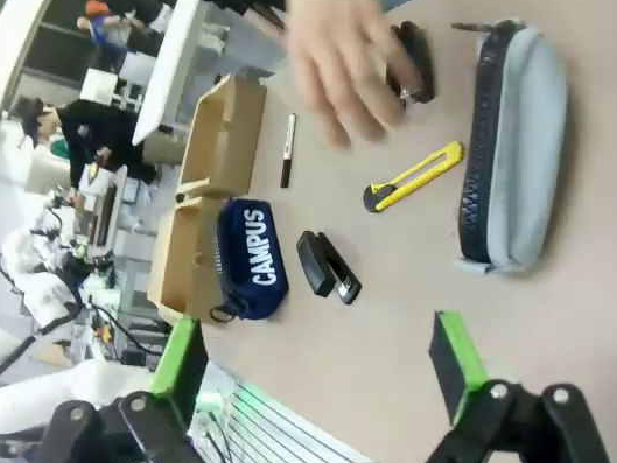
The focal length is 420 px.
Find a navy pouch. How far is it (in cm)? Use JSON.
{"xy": [250, 265], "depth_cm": 65.9}
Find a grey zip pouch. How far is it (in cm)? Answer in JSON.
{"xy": [521, 86], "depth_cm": 29.0}
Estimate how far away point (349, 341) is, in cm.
50.1
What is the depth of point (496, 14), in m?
0.403
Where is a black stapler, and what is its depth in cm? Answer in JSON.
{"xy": [324, 267], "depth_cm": 50.9}
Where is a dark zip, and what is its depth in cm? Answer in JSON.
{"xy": [490, 69], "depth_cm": 29.3}
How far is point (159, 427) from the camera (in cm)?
8.9
